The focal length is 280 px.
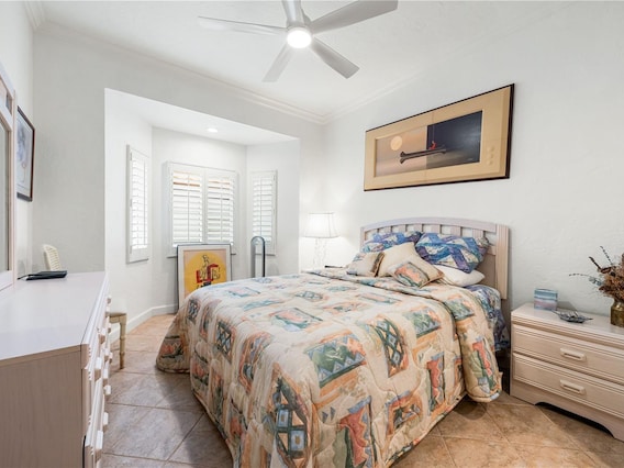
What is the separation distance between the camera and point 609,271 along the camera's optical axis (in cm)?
175

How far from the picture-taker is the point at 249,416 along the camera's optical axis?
4.04ft

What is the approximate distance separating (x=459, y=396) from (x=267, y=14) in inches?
122

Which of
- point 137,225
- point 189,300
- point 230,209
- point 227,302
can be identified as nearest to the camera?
point 227,302

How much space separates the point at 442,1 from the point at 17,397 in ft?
9.98

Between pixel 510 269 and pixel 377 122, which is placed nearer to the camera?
pixel 510 269

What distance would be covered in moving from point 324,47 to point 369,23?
0.58m

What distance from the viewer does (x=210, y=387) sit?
1.70m

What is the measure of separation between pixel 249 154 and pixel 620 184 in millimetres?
4197

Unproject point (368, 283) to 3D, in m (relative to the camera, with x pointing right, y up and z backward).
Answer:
(0.47, -0.41, -2.32)

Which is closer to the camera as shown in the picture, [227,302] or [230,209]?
[227,302]

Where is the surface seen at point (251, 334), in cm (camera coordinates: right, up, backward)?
(-30, -49, -137)

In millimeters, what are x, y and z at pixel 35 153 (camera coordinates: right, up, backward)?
(-2294, 669, -2360)

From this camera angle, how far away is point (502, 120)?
244cm

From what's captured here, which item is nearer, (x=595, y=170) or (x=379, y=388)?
(x=379, y=388)

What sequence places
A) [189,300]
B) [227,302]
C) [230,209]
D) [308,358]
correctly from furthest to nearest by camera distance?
1. [230,209]
2. [189,300]
3. [227,302]
4. [308,358]

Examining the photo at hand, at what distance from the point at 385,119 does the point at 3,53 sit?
3290 millimetres

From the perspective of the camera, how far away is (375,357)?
4.30 ft

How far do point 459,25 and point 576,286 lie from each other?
2.28 m

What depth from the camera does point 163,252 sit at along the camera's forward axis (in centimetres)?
387

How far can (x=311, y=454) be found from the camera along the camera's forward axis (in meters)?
1.03

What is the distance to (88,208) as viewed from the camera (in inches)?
102

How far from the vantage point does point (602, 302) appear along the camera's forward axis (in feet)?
6.44
